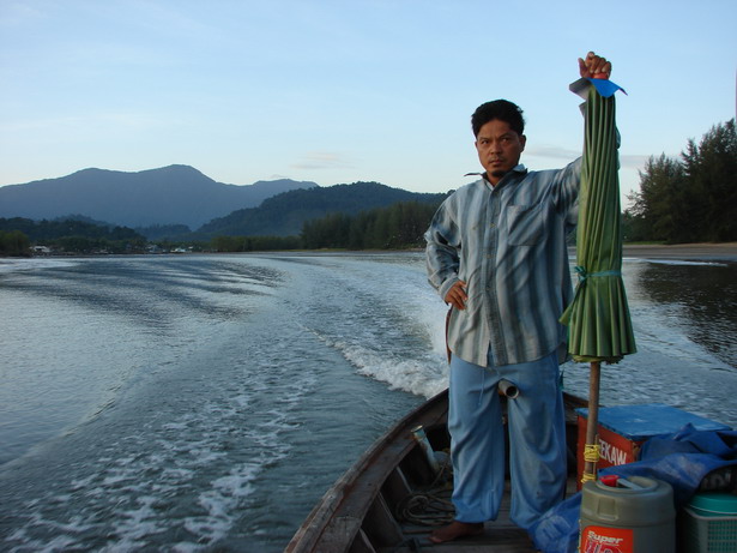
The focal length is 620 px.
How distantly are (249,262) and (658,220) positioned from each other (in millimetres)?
38715

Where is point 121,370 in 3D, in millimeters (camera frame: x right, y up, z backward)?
(-4160, -1575, -10531)

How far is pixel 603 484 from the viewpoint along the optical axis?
6.49ft

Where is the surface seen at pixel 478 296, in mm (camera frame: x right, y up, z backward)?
(474, -88, -2688)

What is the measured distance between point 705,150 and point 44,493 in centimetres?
6025

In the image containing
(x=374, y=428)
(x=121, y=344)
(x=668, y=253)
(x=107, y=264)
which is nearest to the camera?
(x=374, y=428)

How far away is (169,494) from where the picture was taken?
17.5ft

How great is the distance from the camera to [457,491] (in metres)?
2.83

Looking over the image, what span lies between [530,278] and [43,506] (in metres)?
4.63

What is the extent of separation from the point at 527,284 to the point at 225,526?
10.9ft

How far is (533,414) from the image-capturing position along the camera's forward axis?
103 inches

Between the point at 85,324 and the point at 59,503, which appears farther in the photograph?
the point at 85,324

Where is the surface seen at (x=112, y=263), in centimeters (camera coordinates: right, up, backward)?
(-2601, 134, -6338)

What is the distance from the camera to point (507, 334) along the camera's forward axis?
2.61 m

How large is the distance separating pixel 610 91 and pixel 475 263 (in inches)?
36.0

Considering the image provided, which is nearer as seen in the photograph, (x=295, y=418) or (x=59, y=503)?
(x=59, y=503)

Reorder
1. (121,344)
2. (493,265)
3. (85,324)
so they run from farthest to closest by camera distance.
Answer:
(85,324)
(121,344)
(493,265)

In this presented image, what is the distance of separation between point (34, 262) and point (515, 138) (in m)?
72.3

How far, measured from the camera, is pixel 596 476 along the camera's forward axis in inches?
88.6

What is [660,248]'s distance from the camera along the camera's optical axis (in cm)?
5328

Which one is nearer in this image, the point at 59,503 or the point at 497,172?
the point at 497,172

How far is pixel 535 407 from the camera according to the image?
2.61m

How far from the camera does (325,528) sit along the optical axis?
274cm
